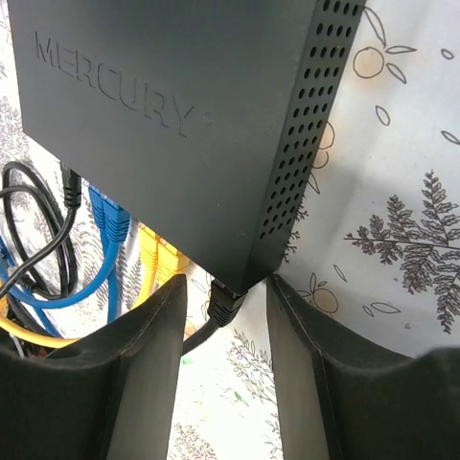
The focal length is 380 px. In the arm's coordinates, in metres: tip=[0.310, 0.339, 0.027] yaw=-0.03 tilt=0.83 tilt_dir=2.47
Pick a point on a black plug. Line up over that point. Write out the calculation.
Black plug: pixel (225, 305)
Where the gripper would land: (226, 282)
Gap right in the image ≈ -0.001 m
Gap up in the image ≈ -0.010 m
Image right, in the arm's axes = (cos(yaw), sin(yaw)) = (cos(-0.03), sin(-0.03)) = (1.000, -0.030)
Image up, in the arm's axes = (-sin(yaw), cos(yaw)) = (0.030, 1.000)
Move = gap right × image right + gap up × image up = -0.001 × (1.000, -0.030) + (-0.010) × (0.030, 1.000) = (-0.001, -0.010) m
Goal = tip + move = (0.310, 0.339) + (-0.001, -0.010) = (0.309, 0.329) m
Length of the move = √((-0.001)² + (-0.010)²) = 0.010 m
Already lined up (within 0.02 m)? 0.010 < 0.02, so yes
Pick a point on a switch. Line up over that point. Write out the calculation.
Switch: pixel (183, 126)
Where the gripper would land: (226, 282)
Gap right in the image ≈ -0.007 m
Gap up in the image ≈ 0.061 m
Image right, in the arm's axes = (cos(yaw), sin(yaw)) = (cos(-0.03), sin(-0.03)) = (1.000, -0.030)
Image up, in the arm's axes = (-sin(yaw), cos(yaw)) = (0.030, 1.000)
Move = gap right × image right + gap up × image up = -0.007 × (1.000, -0.030) + 0.061 × (0.030, 1.000) = (-0.005, 0.061) m
Goal = tip + move = (0.310, 0.339) + (-0.005, 0.061) = (0.305, 0.400) m
Length of the move = √((-0.005)² + 0.061²) = 0.061 m
Already lined up (within 0.02 m)? 0.061 ≥ 0.02, so no
